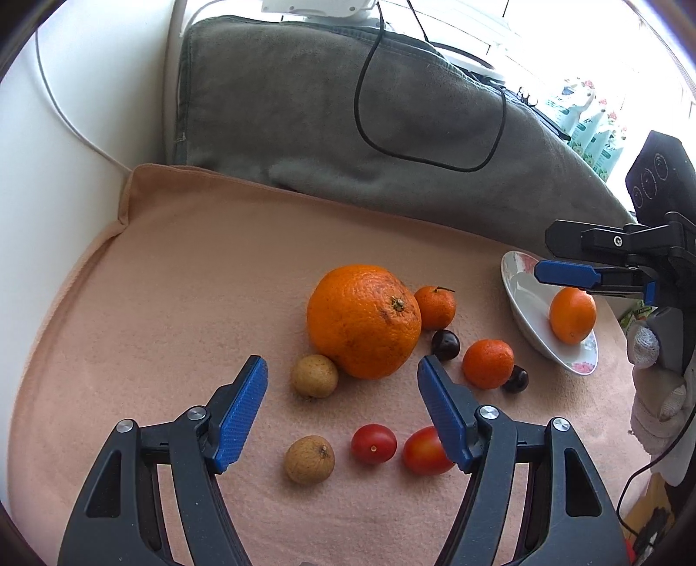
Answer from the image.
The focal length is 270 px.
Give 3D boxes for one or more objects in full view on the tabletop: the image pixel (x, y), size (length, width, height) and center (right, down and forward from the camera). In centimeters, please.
red tomato: [373, 443]; [2.3, 2.2, 1.7]; [1.3, 8.9, 12.7] cm
large orange fruit: [363, 318]; [6.5, 5.2, 5.0]; [0.7, 2.7, 16.0] cm

